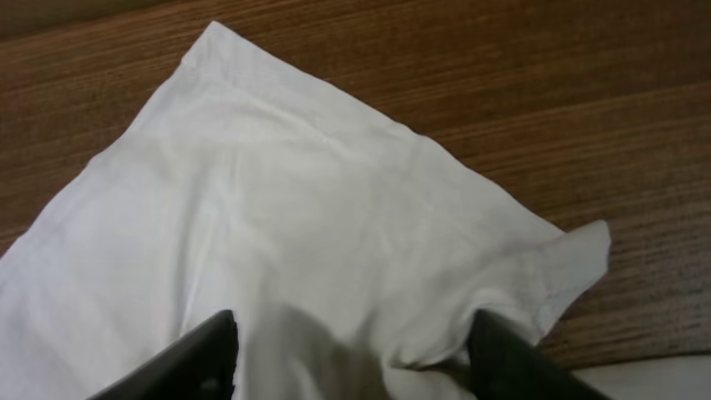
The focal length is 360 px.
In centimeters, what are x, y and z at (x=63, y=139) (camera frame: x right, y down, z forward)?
(-12.0, -2.5, 14.6)

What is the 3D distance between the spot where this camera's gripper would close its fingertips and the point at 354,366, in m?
0.020

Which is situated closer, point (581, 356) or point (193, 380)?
point (193, 380)

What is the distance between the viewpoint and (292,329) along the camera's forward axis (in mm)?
113

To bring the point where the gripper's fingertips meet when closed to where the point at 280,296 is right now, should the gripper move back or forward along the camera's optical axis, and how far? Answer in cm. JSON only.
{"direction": "forward", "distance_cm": 2.1}

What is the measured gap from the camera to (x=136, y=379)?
6.0 cm

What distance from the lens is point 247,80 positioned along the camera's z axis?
0.147 m

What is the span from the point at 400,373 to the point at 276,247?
0.056m

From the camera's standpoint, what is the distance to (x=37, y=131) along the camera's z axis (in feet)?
0.488

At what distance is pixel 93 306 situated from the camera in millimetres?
121

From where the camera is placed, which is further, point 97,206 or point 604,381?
point 97,206

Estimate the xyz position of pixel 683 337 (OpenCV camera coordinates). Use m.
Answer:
(0.094, 0.039, 0.102)

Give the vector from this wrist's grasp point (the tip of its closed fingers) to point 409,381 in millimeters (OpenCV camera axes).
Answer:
(16, 17, 5)

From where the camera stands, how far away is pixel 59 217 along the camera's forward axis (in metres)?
0.134

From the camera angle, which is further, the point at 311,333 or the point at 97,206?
the point at 97,206

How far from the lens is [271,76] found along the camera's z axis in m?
0.147

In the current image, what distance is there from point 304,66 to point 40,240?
0.391 feet

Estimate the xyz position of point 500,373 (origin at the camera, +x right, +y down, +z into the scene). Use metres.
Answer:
(0.030, 0.036, 0.075)

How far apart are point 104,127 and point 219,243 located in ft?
0.246

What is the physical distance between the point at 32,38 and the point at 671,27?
10.86 inches

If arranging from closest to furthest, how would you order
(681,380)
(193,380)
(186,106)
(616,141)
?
1. (193,380)
2. (681,380)
3. (616,141)
4. (186,106)

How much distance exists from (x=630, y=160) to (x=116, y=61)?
0.209m

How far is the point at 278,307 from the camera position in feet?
0.378

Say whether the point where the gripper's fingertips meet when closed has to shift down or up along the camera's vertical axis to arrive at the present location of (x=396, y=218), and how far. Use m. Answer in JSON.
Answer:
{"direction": "up", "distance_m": 0.028}

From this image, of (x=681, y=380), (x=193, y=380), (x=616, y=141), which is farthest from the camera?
(x=616, y=141)

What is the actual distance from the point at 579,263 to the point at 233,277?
0.109 metres

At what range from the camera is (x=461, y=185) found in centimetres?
12.4
